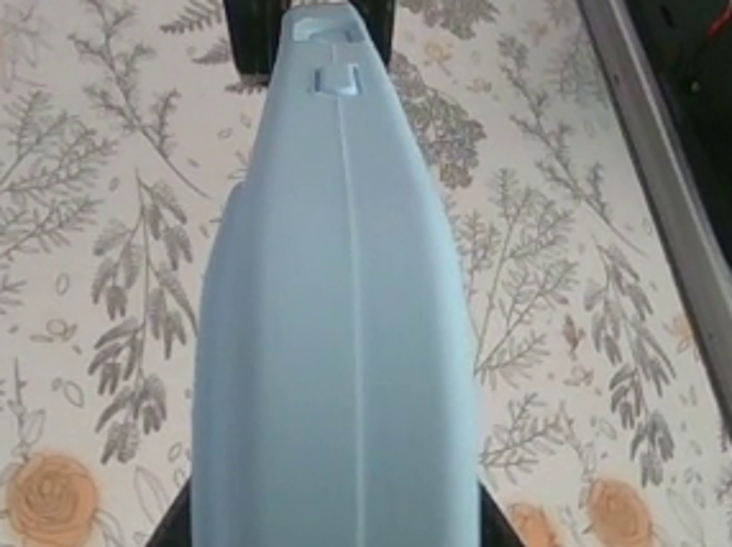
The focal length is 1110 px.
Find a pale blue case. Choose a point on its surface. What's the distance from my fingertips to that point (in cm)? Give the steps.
Where the fingertips would meet: pixel (330, 520), depth ≈ 9.5 cm
Pale blue case: pixel (339, 389), depth ≈ 6.8 cm
Forward = object depth − fingertip depth = 6.8 − 9.5 = -2.7 cm
Right of the fingertips ≈ 0.0 cm
Down from the fingertips ≈ -1.8 cm
Total distance = √(forward² + right² + down²) = √((-2.7)² + 0.0² + (-1.8)²) = 3.2 cm
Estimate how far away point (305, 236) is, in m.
0.074
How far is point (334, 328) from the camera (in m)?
0.069
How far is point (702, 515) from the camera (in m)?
0.413
